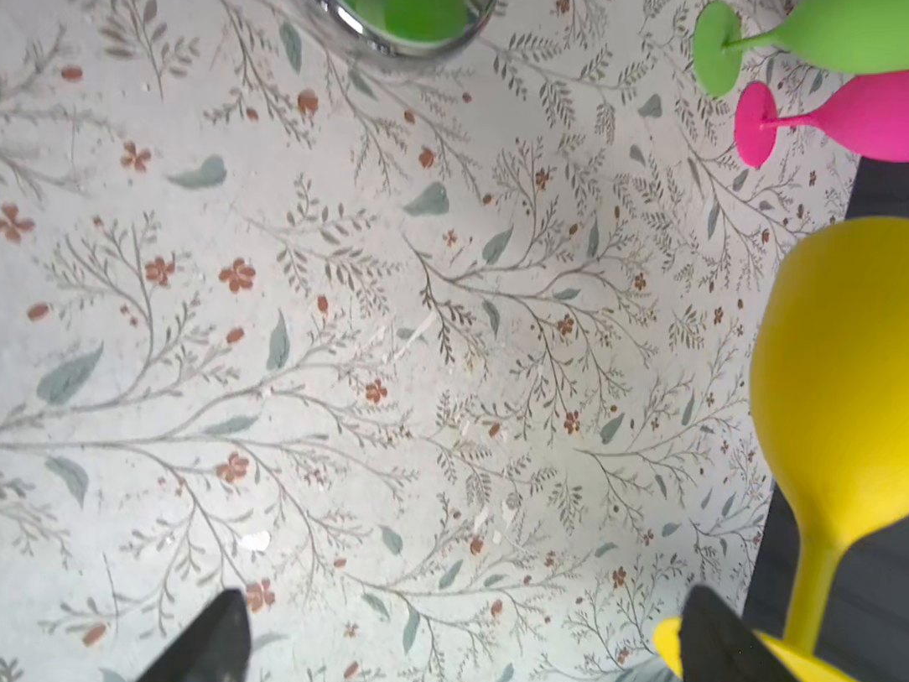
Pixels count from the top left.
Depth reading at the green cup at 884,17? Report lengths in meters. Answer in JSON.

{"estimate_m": 0.369}

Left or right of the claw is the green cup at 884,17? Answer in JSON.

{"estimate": "right"}

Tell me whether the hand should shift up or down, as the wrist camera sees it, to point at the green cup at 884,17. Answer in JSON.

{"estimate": "up"}

